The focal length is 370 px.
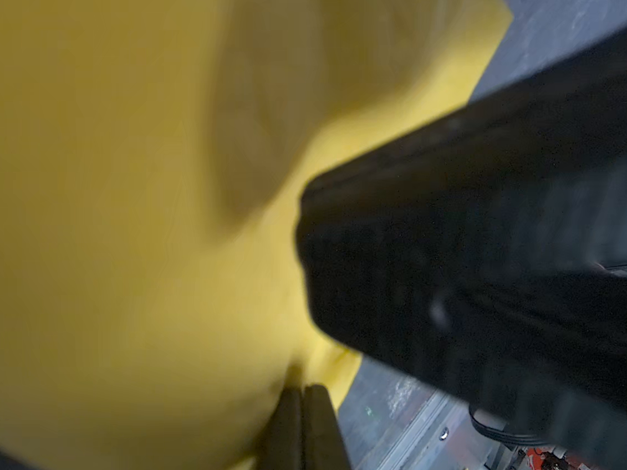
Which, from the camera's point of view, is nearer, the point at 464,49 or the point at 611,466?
the point at 611,466

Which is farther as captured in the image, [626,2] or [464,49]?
[626,2]

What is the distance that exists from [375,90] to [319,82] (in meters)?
0.016

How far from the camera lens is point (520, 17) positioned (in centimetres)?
10.7

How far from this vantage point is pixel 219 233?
0.064 meters

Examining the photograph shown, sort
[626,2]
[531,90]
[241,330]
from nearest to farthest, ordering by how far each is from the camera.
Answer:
[531,90] < [241,330] < [626,2]

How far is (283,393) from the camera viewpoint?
91 mm

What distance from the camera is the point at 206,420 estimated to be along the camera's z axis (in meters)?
0.079

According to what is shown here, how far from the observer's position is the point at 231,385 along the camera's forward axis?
8.1 cm

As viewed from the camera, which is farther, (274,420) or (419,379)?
(274,420)

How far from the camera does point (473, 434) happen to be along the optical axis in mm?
409

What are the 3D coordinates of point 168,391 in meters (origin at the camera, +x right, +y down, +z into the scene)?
(-0.027, 0.026, 0.070)

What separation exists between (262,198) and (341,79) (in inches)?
1.01

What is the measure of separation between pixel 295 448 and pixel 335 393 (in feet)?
0.155

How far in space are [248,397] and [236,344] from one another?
16 millimetres

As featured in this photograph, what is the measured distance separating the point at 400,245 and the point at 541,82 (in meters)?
0.019

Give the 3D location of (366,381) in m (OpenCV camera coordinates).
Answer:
(0.019, 0.051, 0.147)

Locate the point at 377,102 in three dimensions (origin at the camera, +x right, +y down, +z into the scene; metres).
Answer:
(0.013, -0.026, 0.078)

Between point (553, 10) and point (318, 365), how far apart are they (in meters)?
0.128

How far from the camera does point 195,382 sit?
0.240 feet

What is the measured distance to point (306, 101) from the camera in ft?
0.214

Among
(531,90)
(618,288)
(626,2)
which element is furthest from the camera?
(626,2)

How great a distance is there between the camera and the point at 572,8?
13.1 centimetres
